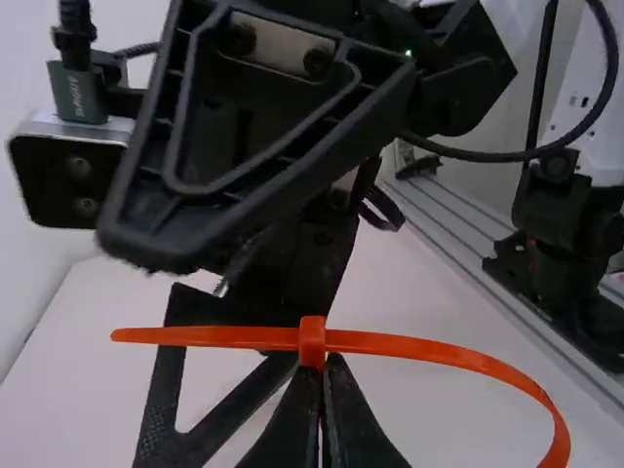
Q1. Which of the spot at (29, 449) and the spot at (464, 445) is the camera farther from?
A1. The spot at (29, 449) is the farther one.

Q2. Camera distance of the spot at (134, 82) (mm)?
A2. Roughly 710 millimeters from the viewpoint.

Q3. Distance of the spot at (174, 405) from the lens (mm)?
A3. Close to 120 millimeters.

